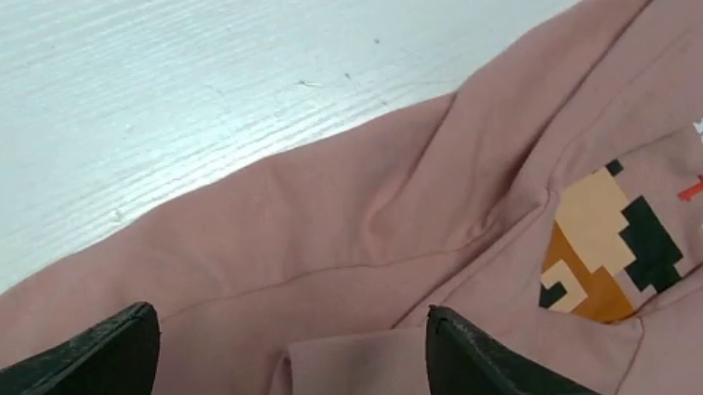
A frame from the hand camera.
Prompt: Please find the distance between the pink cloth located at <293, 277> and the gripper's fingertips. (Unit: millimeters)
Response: My estimate: 63 millimeters.

